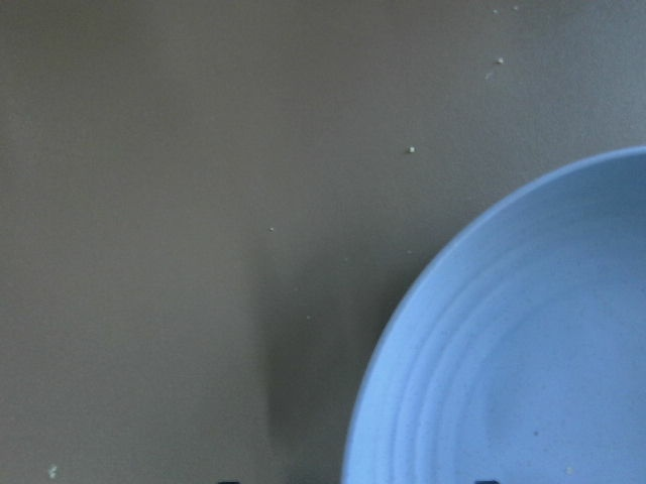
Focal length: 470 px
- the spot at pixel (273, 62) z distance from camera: 0.176 meters.
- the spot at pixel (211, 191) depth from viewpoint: 0.173 meters.
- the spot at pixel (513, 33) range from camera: 0.183 meters.
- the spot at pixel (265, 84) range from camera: 0.176 meters.
